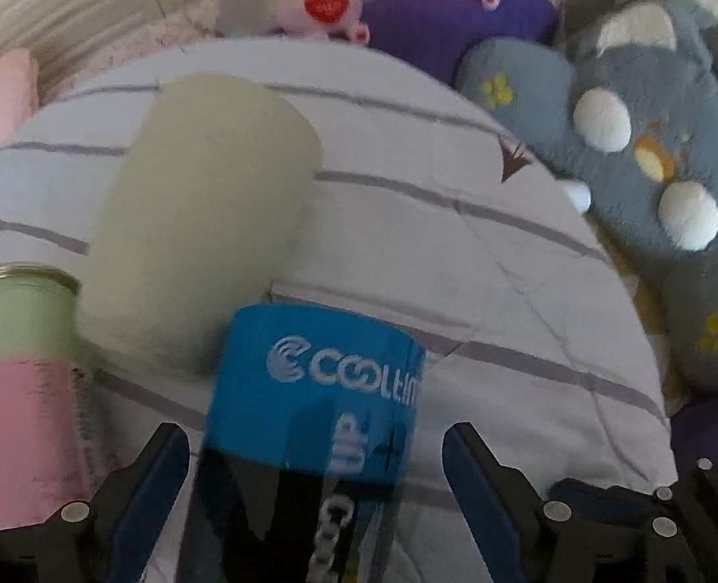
### Depth of the point at <9, 378> from the viewer? I need it in m.
0.102

### Tell me how far into the scene the point at <71, 291> sits, measured from the camera. I need it in m.
0.143

### Check which of the point at <387, 338> and the point at <626, 210> is farther from the camera.
point at <626, 210>

### In terms of distance from the camera, does the point at <354, 471> exceed the point at <580, 388>? Answer yes or no.
No

### I'd like the distance from the camera to the point at <127, 276>. I need it in m.
0.114

### What's the distance between the point at <127, 276> and the point at <9, 378>? I need it in m.
0.061

### What is the Euclidean distance between the point at <580, 388> and the point at <71, 291>? I need it in m.
0.220

